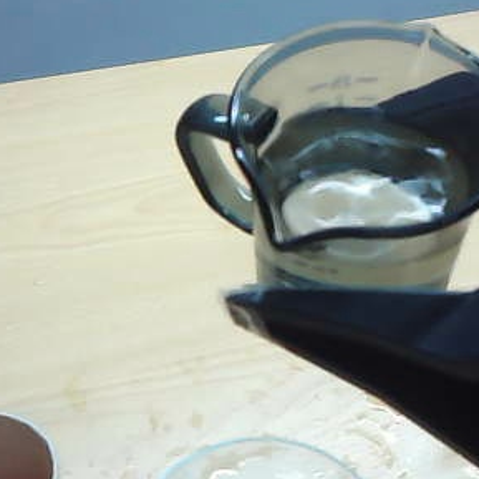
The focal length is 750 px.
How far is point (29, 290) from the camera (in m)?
0.49
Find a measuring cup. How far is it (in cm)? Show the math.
Position in the image: (368, 131)
Edge pixels: (345, 284), (348, 23)
Apparent size = sqrt((348 - 345)^2 + (284 - 23)^2) = 261 px
True size ≈ 5.8 cm
Distance = focal length * true size / apparent size = 750 * 5.8 / 261 = 16.7 cm
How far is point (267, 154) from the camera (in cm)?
16.9
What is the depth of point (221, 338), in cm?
47.3
